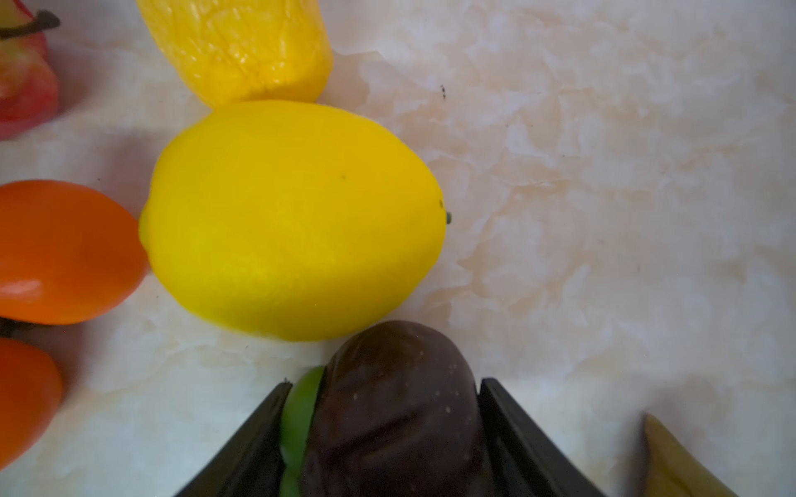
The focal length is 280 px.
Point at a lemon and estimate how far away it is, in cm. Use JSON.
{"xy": [294, 218], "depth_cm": 6.3}
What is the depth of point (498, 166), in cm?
12.8
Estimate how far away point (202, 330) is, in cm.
11.0
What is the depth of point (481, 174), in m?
0.127
